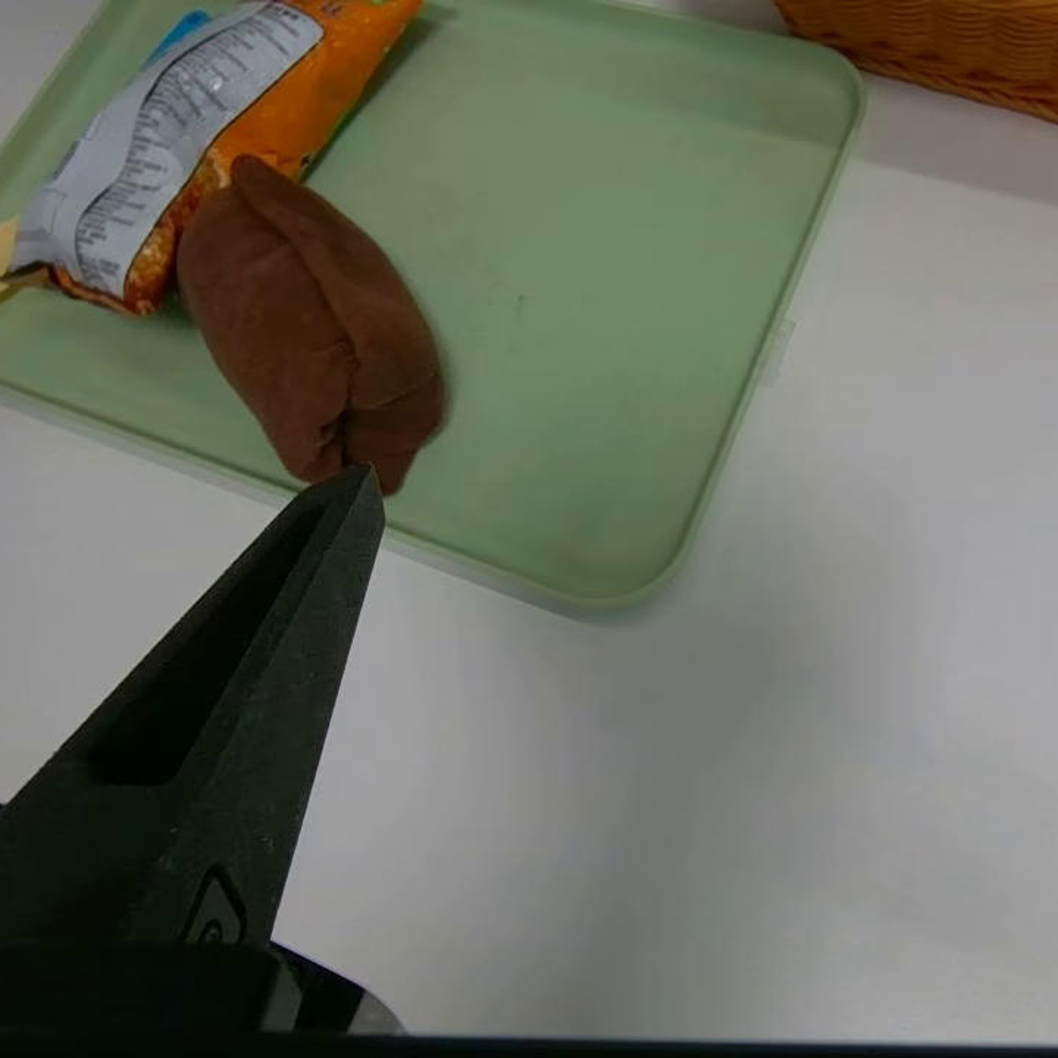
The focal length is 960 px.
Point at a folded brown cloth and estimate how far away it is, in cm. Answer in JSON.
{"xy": [313, 329], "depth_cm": 32.1}
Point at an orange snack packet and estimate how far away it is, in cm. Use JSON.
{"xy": [199, 124], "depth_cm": 37.9}
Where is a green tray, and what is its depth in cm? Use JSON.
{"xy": [623, 294], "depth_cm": 38.9}
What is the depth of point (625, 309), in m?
0.387
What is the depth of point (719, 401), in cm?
36.9
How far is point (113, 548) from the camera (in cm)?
38.0
